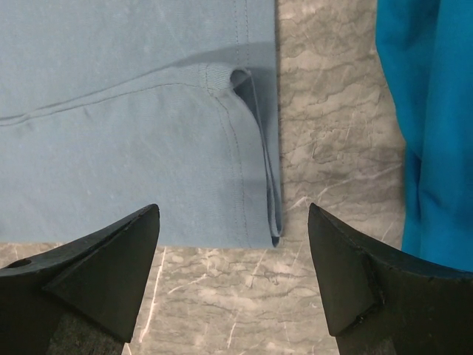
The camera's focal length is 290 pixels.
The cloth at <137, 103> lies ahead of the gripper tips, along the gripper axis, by 8.9 centimeters.
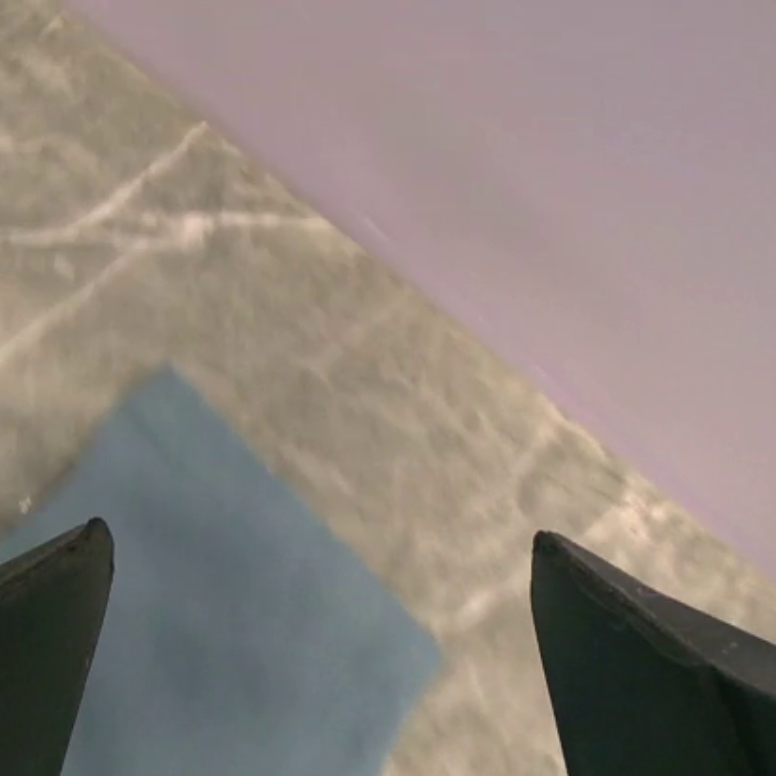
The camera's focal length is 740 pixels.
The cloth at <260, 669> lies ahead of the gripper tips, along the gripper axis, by 4.9 centimeters.
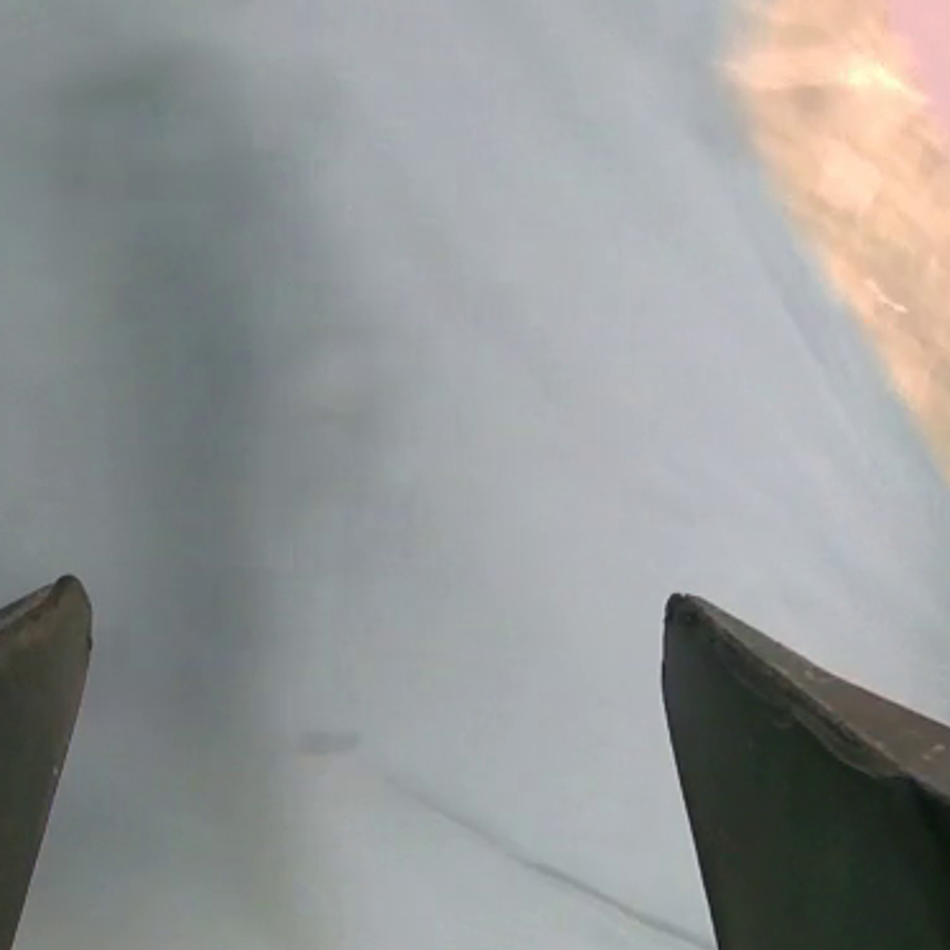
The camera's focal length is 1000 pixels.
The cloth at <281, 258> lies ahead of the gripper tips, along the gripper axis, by 15.9 centimeters.
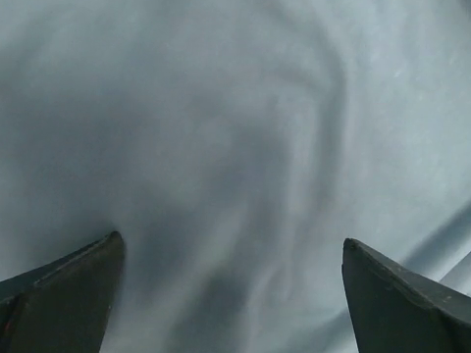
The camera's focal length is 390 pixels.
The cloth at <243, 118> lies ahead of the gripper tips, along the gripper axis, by 4.7 centimeters.
